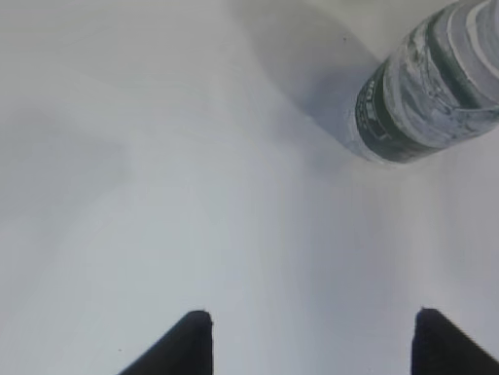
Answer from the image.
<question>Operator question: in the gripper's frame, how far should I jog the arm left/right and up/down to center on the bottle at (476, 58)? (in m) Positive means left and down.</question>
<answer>(-0.060, -0.064)</answer>
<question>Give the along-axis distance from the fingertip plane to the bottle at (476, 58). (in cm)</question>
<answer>8.6</answer>
